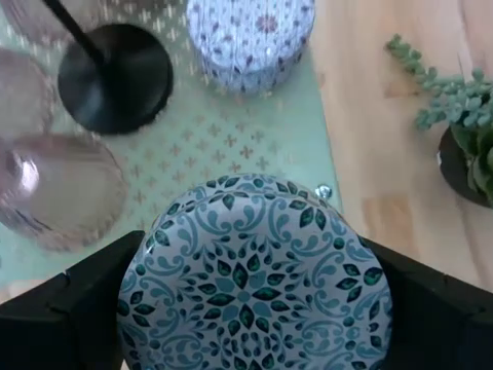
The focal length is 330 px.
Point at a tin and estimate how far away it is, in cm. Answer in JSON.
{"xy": [250, 36], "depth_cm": 15.6}
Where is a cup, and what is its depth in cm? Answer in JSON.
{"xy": [252, 278], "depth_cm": 7.0}
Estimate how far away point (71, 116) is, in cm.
19.9
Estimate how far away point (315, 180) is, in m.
0.186
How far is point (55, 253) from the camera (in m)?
0.190
